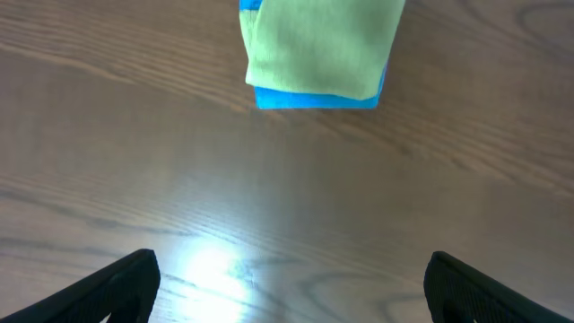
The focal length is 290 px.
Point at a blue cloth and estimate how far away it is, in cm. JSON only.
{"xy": [272, 99], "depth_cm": 35.5}
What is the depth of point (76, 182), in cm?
39.7
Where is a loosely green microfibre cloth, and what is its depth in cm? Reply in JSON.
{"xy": [319, 40], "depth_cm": 29.9}
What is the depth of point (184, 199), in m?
0.40
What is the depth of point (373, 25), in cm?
29.4
